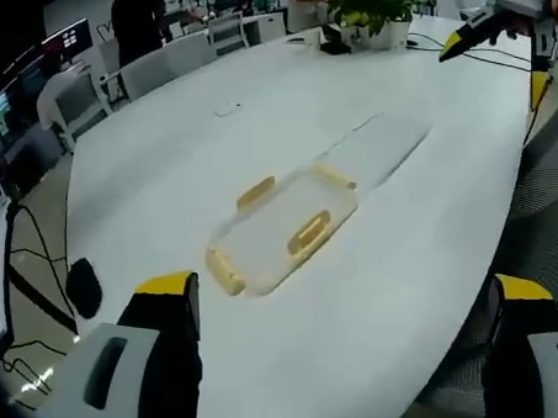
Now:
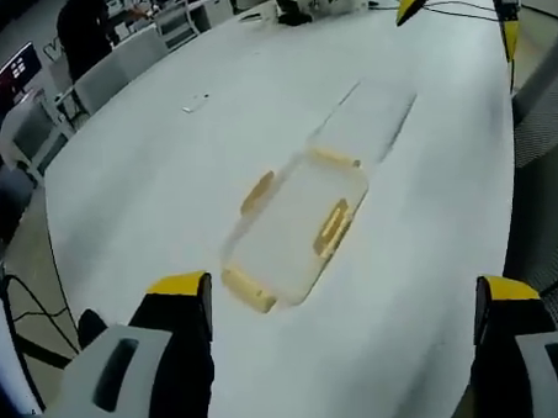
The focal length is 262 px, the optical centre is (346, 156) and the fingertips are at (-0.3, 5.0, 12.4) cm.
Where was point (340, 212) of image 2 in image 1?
[321, 222]
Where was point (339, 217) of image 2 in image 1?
[319, 226]
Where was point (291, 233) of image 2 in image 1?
[273, 233]
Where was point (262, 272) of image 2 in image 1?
[241, 262]
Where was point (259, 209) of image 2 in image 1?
[254, 208]
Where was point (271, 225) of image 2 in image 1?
[261, 223]
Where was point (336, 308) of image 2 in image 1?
[297, 306]
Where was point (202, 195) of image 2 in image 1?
[210, 187]
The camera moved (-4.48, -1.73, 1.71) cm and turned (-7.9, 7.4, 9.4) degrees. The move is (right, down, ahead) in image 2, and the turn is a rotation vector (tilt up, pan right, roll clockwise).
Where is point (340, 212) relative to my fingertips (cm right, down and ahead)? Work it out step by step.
Match in image 1: (321, 222)
Lens distortion: small
With the camera's turn undone = (321, 222) rotated by (7.9, -7.4, -9.4) degrees = (296, 191)
Disparity in x = 296 - 340 = -44 px
Pixels from centre = 296 - 346 = -50 px
Depth = (focal length * move right - pixels from centre * move ahead) / disparity = (262 * (-4.48) - (-50) * 1.71) / (-44) = (-1173.76 - (-85.5)) / (-44) = -1088.26 / (-44) = 24.7 cm
Right of the camera = (x - centre x) * depth / focal length = (340 - 346) * 24.7 / 262 = -0.6 cm
Down from the camera = (y - centre y) * depth / focal length = (212 - 156) * 24.7 / 262 = 5.3 cm
From the fingertips = (right, down, depth) - fingertips = (-0.6, 5.3, 24.7) - (-0.3, 5.0, 12.4) = (-0.3, 0.3, 12.3) cm
If I closed now, would that point be between the fingertips? no
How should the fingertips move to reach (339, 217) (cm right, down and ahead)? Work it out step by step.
Match in image 1: (319, 226)
Lens distortion: small
With the camera's turn undone = (319, 226) rotated by (7.9, -7.4, -9.4) degrees = (294, 196)
Disparity in x = 294 - 339 = -45 px
Pixels from centre = 294 - 346 = -52 px
Depth = (focal length * move right - pixels from centre * move ahead) / disparity = (262 * (-4.48) - (-52) * 1.71) / (-45) = (-1173.76 - (-88.92)) / (-45) = -1084.84 / (-45) = 24.1 cm
Right of the camera = (x - centre x) * depth / focal length = (339 - 346) * 24.1 / 262 = -0.6 cm
Down from the camera = (y - centre y) * depth / focal length = (217 - 156) * 24.1 / 262 = 5.6 cm
From the fingertips = (right, down, depth) - fingertips = (-0.6, 5.6, 24.1) - (-0.3, 5.0, 12.4) = (-0.3, 0.6, 11.7) cm
If I closed now, would that point be between the fingertips? no
